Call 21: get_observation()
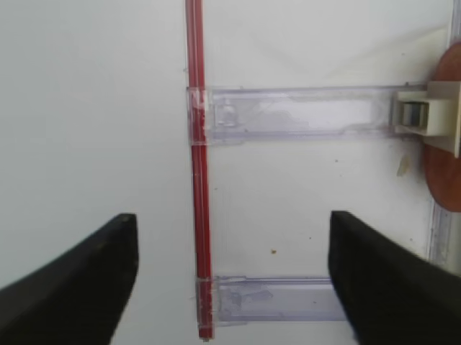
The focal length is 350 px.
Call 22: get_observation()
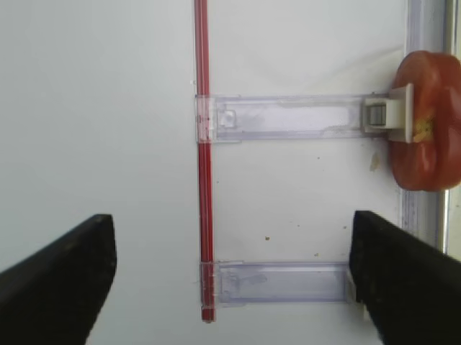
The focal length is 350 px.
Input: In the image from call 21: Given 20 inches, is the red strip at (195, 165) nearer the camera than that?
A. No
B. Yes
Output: B. Yes
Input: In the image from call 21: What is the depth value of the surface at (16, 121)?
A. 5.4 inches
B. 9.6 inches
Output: B. 9.6 inches
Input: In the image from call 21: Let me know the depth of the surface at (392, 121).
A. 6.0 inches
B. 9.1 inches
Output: B. 9.1 inches
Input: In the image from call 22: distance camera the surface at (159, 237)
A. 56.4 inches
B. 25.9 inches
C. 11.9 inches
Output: C. 11.9 inches
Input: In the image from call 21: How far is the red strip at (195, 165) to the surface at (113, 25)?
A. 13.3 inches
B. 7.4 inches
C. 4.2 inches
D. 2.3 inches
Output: C. 4.2 inches
